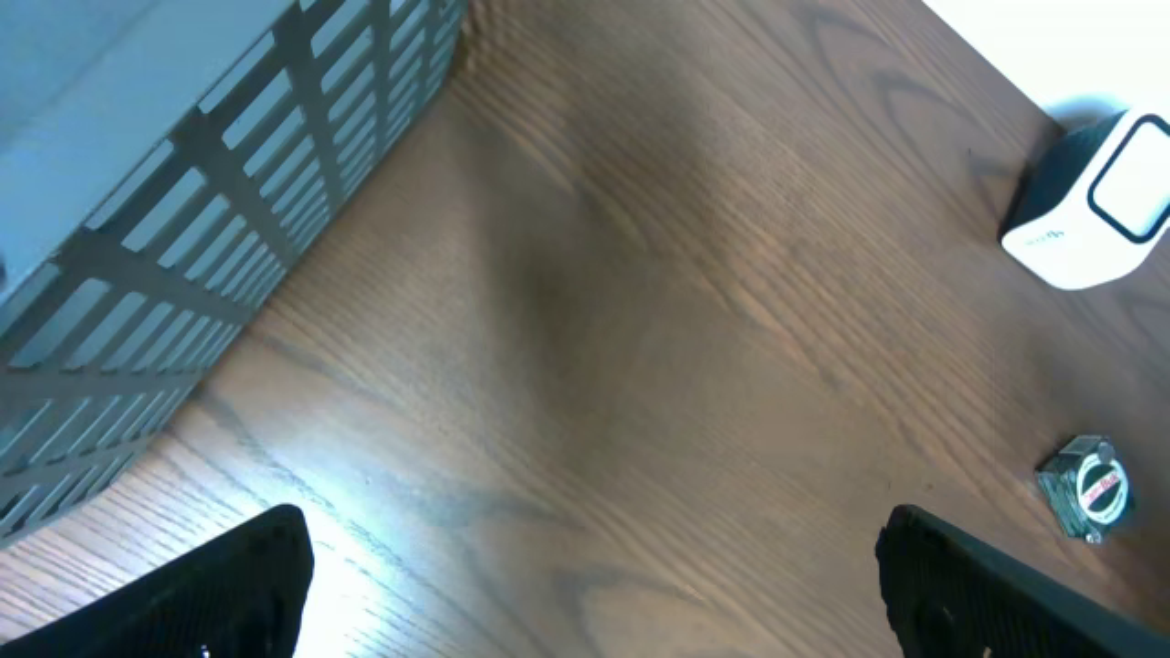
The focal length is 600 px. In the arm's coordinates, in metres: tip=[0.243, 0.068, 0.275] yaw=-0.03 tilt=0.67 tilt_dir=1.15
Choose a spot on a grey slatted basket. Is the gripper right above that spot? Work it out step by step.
Grey slatted basket: at (123, 318)
Spot straight below the gripper: (452, 451)
Offset right in the picture ≈ -0.116 m
Offset up in the picture ≈ 0.050 m
Picture right, in the arm's axes = (cos(yaw), sin(yaw)) = (cos(-0.03), sin(-0.03)) = (1.000, -0.030)
Picture up, in the arm's axes = (-sin(yaw), cos(yaw)) = (0.030, 1.000)
Move = offset right · picture right + offset up · picture up = -0.116 · (1.000, -0.030) + 0.050 · (0.030, 1.000) = (-0.115, 0.053) m
New position = tip + move = (0.243, 0.068) + (-0.115, 0.053) = (0.128, 0.121) m
Length of the move = √((-0.115)² + 0.053²) = 0.127 m
Lined up (within 0.02 m)? 0.127 ≥ 0.02, so no
